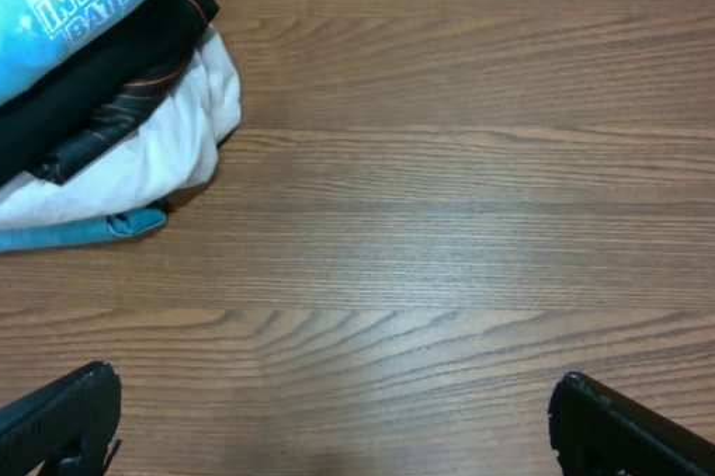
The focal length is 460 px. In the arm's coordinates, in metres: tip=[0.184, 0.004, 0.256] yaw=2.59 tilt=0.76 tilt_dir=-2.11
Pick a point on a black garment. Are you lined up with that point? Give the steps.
Black garment: pixel (2, 142)
Where the gripper would land, going straight down: (341, 377)
Error right in the image ≈ -0.216 m
Error up in the image ≈ 0.142 m
Image right, in the arm's axes = (cos(yaw), sin(yaw)) = (cos(2.59), sin(2.59)) = (-0.852, 0.524)
Image up, in the arm's axes = (-sin(yaw), cos(yaw)) = (-0.524, -0.852)
Move = error right × image right + error up × image up = -0.216 × (-0.852, 0.524) + 0.142 × (-0.524, -0.852) = (0.110, -0.234) m
Goal = tip + move = (0.184, 0.004) + (0.110, -0.234) = (0.294, -0.230) m
Distance to move = √(0.110² + (-0.234)²) = 0.259 m
Lined up (within 0.02 m)? 0.259 ≥ 0.02, so no
